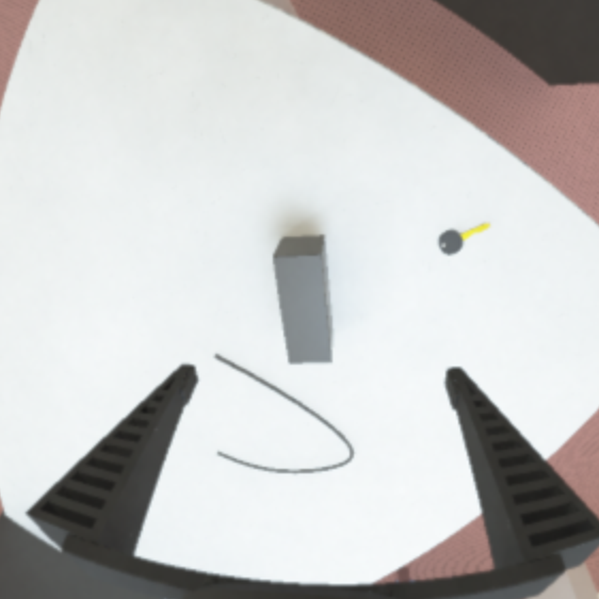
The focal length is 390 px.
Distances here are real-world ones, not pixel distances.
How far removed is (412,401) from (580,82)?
2.703ft

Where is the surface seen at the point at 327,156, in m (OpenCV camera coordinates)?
(0.019, -0.103, 0.271)

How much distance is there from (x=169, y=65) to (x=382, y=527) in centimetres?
58.7

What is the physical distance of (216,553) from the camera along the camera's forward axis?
573mm

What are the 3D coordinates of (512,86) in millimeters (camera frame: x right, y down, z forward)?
(545, -539, 798)

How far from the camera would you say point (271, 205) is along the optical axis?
0.293m

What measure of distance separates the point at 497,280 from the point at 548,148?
0.847 m

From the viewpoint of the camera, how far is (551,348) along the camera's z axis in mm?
327

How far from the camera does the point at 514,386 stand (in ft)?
1.151

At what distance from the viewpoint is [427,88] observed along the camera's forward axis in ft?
2.746

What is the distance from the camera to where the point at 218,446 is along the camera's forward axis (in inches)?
16.82

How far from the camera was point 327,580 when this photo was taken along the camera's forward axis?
1.938 ft

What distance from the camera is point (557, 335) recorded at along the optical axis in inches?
12.59

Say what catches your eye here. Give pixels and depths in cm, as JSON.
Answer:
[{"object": "block", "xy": [303, 299], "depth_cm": 27.9}, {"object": "key", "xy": [457, 239], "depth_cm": 28.6}]
